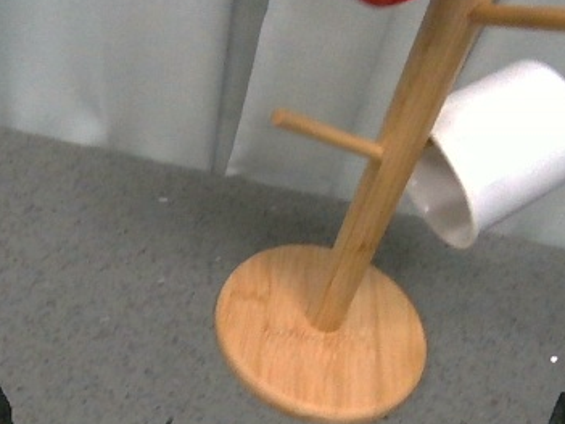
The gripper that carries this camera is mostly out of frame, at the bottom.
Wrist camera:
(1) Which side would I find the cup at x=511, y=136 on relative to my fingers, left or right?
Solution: right
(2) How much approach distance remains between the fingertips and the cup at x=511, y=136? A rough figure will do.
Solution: 20cm
